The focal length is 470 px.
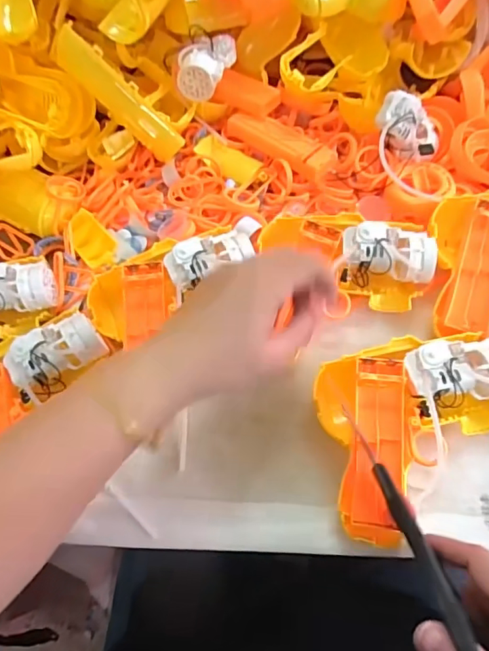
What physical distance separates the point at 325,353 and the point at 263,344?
12.9cm

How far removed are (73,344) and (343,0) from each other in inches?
15.32

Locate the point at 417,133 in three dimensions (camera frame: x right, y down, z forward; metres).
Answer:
(0.155, -0.171, 0.416)

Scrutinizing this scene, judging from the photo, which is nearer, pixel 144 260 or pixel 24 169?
pixel 144 260

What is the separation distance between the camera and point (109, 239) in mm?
407

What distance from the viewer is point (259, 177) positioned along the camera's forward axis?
43.0cm

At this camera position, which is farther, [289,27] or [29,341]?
[289,27]

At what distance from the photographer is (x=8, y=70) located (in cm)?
41.2

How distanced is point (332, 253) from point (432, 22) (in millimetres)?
232

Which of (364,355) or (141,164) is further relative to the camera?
(141,164)

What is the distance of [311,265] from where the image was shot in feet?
0.876

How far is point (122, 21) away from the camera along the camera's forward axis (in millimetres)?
431

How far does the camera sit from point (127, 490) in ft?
1.055

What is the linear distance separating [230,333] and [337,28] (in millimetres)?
364

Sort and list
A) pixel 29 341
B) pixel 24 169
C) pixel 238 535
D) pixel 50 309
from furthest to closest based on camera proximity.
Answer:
pixel 24 169, pixel 50 309, pixel 29 341, pixel 238 535

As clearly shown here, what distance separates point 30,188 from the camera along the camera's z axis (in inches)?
16.90

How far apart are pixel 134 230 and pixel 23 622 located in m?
0.867

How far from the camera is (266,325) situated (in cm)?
25.9

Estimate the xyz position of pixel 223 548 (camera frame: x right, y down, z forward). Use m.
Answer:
(-0.013, 0.144, 0.301)

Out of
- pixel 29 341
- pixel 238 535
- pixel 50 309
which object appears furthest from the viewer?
pixel 50 309

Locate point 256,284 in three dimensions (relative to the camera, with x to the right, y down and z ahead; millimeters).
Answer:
(7, -22, 255)

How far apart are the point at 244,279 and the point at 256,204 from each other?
0.180m

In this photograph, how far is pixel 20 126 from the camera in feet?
1.342
